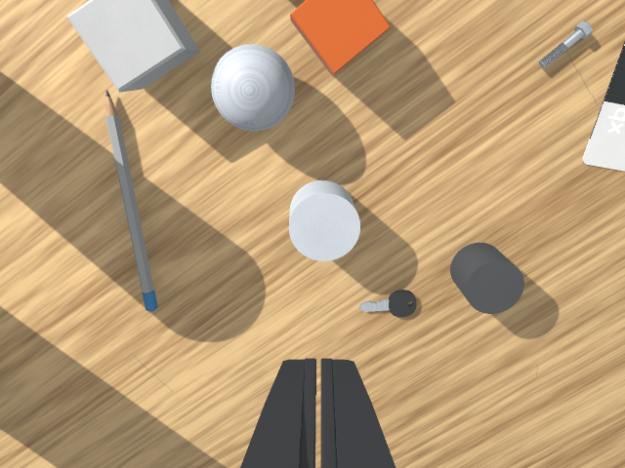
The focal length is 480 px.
Depth comparison of the surface at (527,292) and the bolt located at (567,43): the farther is the surface at (527,292).
The camera sees the block located at (134,39) at a depth of 22.2 centimetres.
The depth of the cylinder located at (323,220) is 26.1 centimetres.
The depth gap between the ball located at (252,87) and the farther surface at (401,243) is 7.4 centimetres.
Checking the pencil located at (130,204) against the cube located at (339,28), the farther from the camera turns out to be the pencil.
The estimated depth of the key located at (394,304) from the camera is 31.1 centimetres.
Of the surface at (398,145) and the surface at (426,342), the camera is closer to the surface at (398,145).
